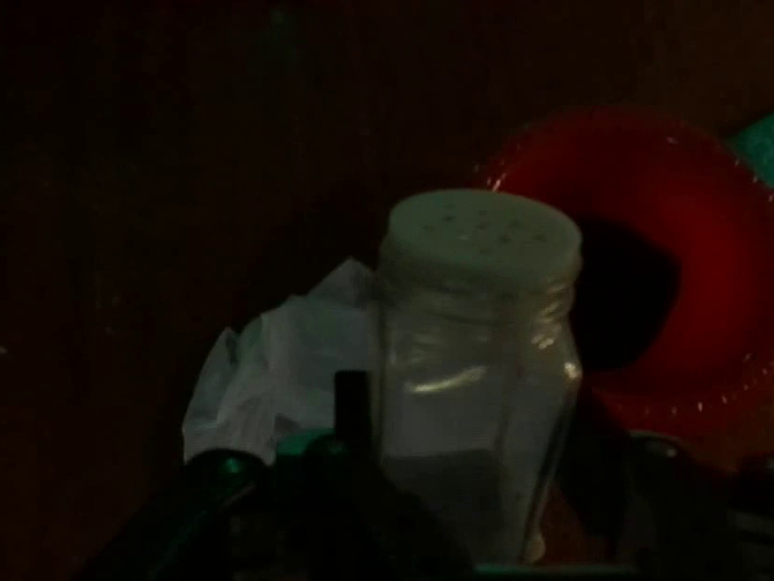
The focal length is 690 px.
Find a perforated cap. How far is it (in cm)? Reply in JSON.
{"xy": [486, 240], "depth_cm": 13.7}
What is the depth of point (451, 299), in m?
0.13
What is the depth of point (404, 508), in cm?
10.0
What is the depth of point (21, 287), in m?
0.34
